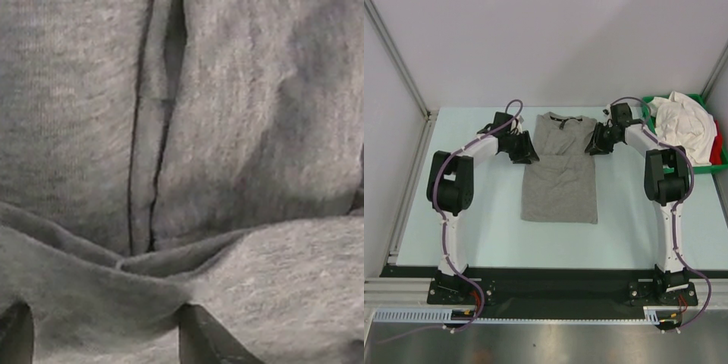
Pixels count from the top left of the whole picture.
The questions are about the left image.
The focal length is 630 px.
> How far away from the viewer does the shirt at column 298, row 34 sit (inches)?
Around 6.6 inches.
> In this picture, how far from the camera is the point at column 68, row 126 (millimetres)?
Around 135 millimetres.
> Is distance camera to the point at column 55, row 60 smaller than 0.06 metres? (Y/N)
N.
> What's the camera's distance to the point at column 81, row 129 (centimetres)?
Around 13.7 centimetres.
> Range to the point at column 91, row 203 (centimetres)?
Around 14.5 centimetres.
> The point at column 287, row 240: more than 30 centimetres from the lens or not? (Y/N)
N.
